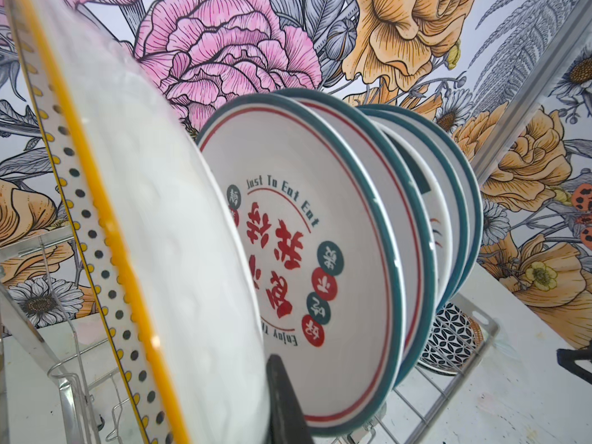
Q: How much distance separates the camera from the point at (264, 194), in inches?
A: 7.6 inches
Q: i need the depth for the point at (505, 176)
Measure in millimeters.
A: 808 millimeters
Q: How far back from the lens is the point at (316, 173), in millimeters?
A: 153 millimeters
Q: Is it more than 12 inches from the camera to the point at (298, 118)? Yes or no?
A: No
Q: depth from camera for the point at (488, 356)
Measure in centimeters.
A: 63.7 centimeters
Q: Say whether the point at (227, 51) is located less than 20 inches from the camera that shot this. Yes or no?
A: Yes
